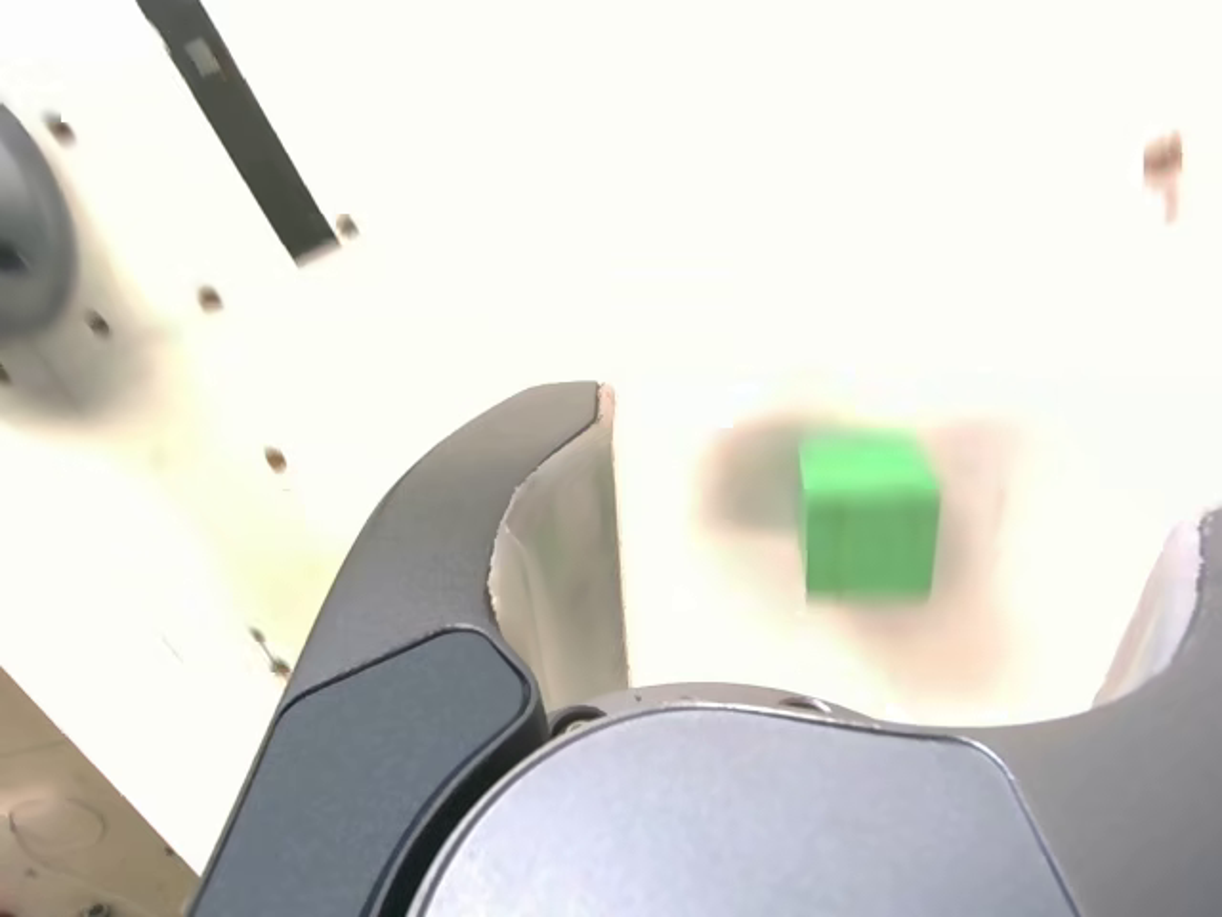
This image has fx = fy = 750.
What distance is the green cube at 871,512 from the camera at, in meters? 0.23m.
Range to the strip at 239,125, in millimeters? 245mm.
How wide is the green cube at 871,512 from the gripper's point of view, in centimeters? 4cm.
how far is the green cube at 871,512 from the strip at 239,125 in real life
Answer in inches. 10in.
